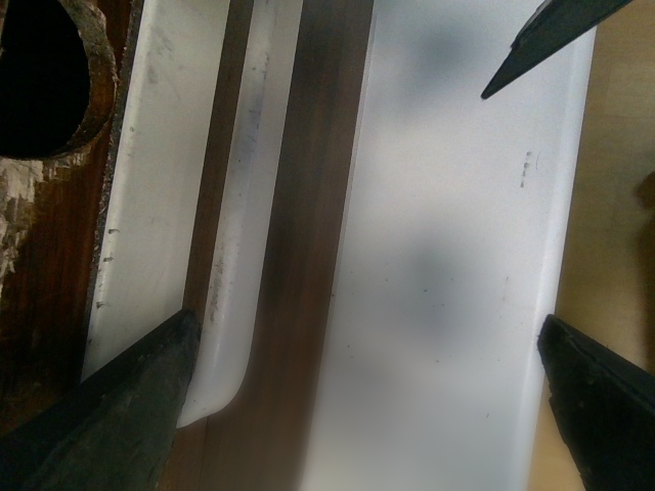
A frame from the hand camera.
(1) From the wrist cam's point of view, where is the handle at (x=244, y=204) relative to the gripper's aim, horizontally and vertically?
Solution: Left: 3.0 centimetres, then up: 2.8 centimetres.
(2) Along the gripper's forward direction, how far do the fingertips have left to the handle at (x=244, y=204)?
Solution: ~1.1 centimetres.
